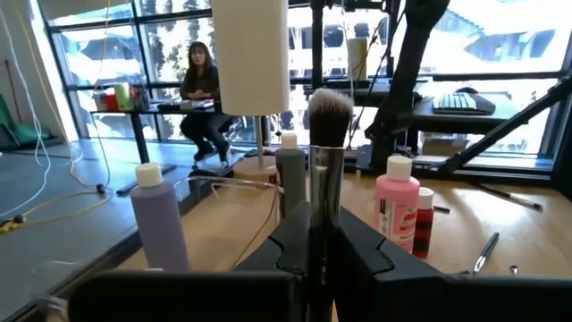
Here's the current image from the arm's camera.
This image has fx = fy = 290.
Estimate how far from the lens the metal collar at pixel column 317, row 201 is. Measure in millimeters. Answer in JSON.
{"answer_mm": 80}
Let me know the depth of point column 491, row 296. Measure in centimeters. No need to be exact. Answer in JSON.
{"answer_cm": 4}
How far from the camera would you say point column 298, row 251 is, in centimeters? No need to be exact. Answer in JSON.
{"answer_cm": 7}
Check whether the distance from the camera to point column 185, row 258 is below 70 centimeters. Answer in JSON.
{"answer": true}
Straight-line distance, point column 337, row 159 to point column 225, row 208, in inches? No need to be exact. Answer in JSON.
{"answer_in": 21}
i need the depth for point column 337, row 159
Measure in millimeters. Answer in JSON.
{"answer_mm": 76}
